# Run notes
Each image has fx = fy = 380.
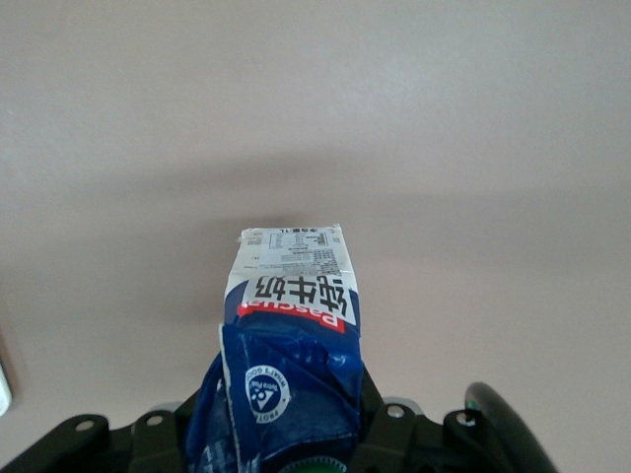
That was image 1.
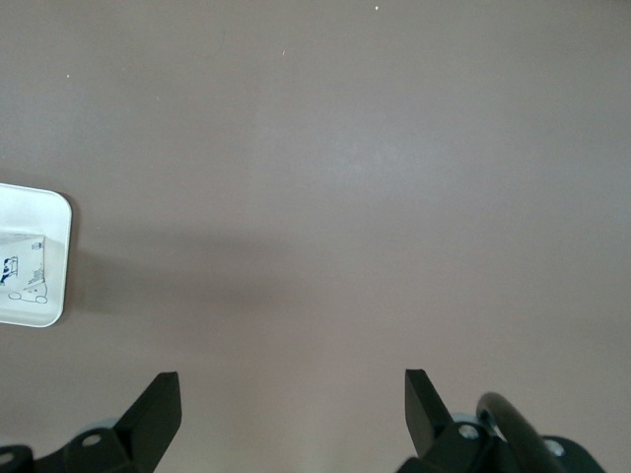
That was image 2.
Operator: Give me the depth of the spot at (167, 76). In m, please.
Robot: The spot at (167, 76) appears at a camera distance of 0.576 m.
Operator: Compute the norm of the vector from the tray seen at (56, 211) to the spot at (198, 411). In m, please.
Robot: Going straight from the tray seen at (56, 211) to the spot at (198, 411) covers 0.397 m.
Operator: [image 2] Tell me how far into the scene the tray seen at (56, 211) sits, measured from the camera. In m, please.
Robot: The distance from the camera to the tray seen at (56, 211) is 0.590 m.
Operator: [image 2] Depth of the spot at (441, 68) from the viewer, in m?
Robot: The depth of the spot at (441, 68) is 0.590 m.
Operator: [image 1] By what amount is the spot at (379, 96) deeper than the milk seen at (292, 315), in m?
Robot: Along the optical axis, the spot at (379, 96) is offset behind the milk seen at (292, 315) by 0.249 m.
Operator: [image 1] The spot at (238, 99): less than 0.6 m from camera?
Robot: yep
